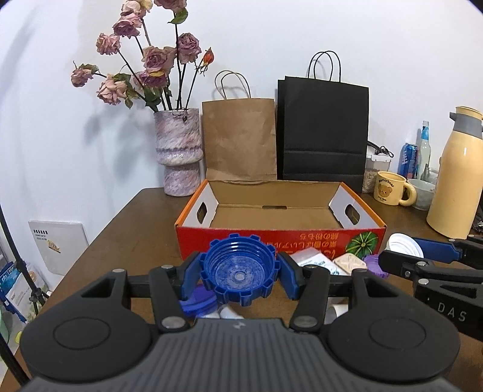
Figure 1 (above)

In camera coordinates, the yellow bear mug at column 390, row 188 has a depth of 52.9 cm.
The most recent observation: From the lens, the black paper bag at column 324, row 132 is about 55.4 cm away.
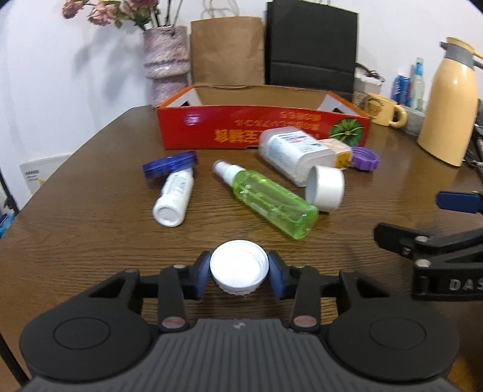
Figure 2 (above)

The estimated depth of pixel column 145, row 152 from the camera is 33.8 cm.
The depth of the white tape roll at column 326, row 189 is 19.2 cm.
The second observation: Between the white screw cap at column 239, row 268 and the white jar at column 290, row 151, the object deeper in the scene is the white jar.
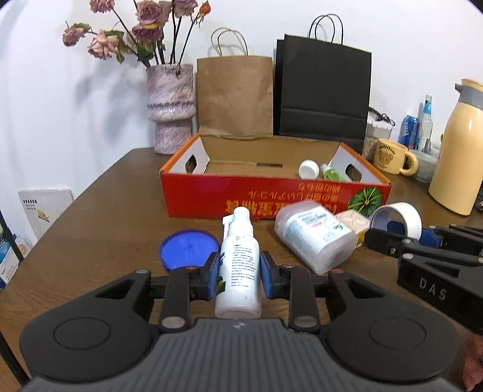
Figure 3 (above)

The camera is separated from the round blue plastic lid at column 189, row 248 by 24.0 cm.
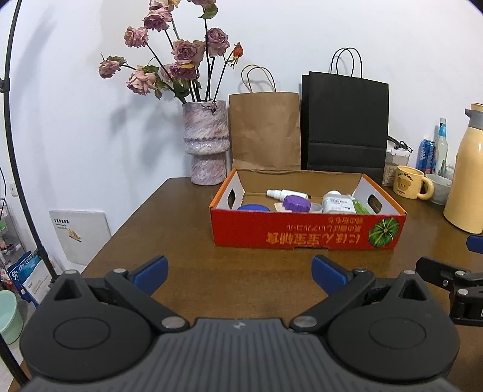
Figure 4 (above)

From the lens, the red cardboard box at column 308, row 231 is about 33.2 cm away.
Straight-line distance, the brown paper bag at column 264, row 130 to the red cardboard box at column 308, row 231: 38.0 cm.
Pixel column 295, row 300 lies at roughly 25.6 cm from the camera.
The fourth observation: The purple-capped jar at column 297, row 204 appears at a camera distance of 39.9 cm.
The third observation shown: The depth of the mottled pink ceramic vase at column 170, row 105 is 49.4 cm.
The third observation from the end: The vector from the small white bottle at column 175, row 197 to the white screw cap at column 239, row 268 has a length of 9.2 cm.
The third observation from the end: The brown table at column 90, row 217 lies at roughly 21.0 cm from the camera.
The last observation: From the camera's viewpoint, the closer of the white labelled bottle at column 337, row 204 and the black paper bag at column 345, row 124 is the white labelled bottle.
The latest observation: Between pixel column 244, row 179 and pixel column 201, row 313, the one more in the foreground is pixel column 201, row 313.
